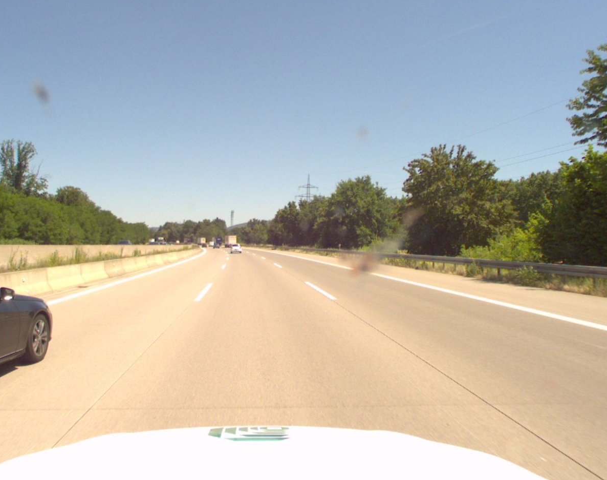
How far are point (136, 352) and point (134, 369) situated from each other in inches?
43.0

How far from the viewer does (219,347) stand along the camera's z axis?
7260 mm

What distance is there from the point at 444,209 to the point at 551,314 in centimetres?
2650

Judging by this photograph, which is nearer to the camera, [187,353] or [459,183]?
[187,353]

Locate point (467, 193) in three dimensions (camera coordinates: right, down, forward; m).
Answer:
(10.63, -3.01, 34.73)

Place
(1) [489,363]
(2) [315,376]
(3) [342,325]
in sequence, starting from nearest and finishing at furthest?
(2) [315,376], (1) [489,363], (3) [342,325]

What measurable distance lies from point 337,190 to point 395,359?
6449 cm

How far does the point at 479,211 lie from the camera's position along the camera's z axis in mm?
35497

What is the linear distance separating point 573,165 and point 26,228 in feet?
243

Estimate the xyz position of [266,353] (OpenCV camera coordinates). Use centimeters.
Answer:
(-55, 155, 686)

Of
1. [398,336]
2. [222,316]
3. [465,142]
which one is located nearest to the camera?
[398,336]

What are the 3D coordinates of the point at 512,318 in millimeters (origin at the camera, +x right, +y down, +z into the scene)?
(3879, 1484, 10059)

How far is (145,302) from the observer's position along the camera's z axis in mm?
12921

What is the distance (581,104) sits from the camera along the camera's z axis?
1966 centimetres

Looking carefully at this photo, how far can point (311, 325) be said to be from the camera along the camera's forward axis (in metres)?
9.40

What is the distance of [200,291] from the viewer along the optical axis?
51.8ft

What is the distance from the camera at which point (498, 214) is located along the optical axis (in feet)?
121

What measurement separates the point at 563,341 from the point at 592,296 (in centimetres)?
682

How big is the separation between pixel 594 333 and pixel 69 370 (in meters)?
7.97

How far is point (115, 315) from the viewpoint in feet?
34.2

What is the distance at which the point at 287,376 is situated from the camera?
224 inches

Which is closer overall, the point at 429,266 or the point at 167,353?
the point at 167,353

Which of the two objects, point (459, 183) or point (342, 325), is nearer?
point (342, 325)
